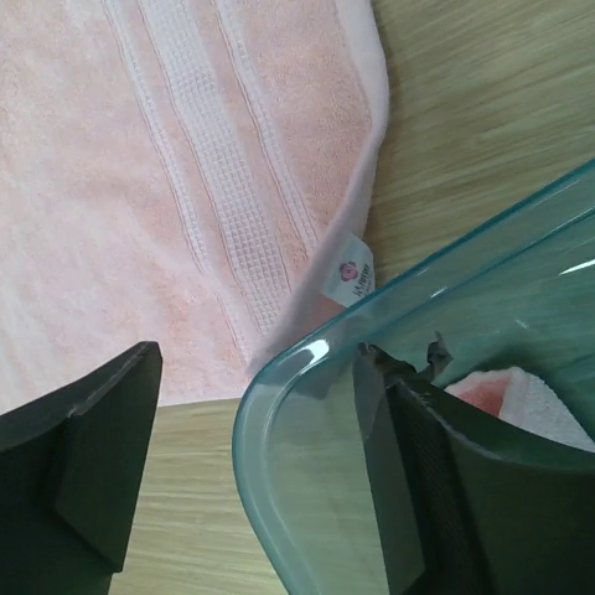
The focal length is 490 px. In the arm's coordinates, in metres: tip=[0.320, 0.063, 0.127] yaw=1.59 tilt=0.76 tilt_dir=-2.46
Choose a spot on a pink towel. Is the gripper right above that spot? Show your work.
Pink towel: pixel (101, 176)
Where the gripper would land: (365, 280)
Gap right in the picture ≈ -0.177 m
Gap up in the picture ≈ 0.042 m
Picture right, in the arm's axes = (cos(yaw), sin(yaw)) = (cos(1.59), sin(1.59)) = (-0.019, 1.000)
Picture up, in the arm's axes = (-sin(yaw), cos(yaw)) = (-1.000, -0.019)
Move = gap right * picture right + gap up * picture up = -0.177 * (-0.019, 1.000) + 0.042 * (-1.000, -0.019) = (-0.039, -0.178) m
Target = tip + move = (0.320, 0.063) + (-0.039, -0.178) = (0.281, -0.115) m
Length of the move = sqrt((-0.039)^2 + (-0.178)^2) = 0.182 m
Lined up (within 0.02 m)? 0.182 >= 0.02, so no
